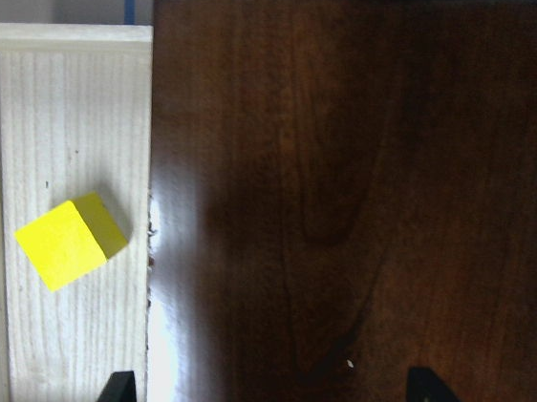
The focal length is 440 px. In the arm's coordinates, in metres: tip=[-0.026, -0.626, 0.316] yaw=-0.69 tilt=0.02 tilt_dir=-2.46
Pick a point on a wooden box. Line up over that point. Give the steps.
Wooden box: at (38, 108)
Going straight down, the gripper lands at: (256, 292)
Gap right in the picture ~ -0.160 m
Gap up in the picture ~ 0.123 m
Picture right, in the arm's axes = (cos(yaw), sin(yaw)) = (cos(-0.69), sin(-0.69)) = (0.771, -0.637)
Picture up, in the arm's axes = (-sin(yaw), cos(yaw)) = (0.637, 0.771)
Move = gap right * picture right + gap up * picture up = -0.160 * (0.771, -0.637) + 0.123 * (0.637, 0.771) = (-0.045, 0.197) m
New position = tip + move = (-0.026, -0.626) + (-0.045, 0.197) = (-0.071, -0.429) m
Distance to move = sqrt((-0.045)**2 + 0.197**2) = 0.202 m
Lined up before the move (within 0.02 m)? 0.202 >= 0.02, so no
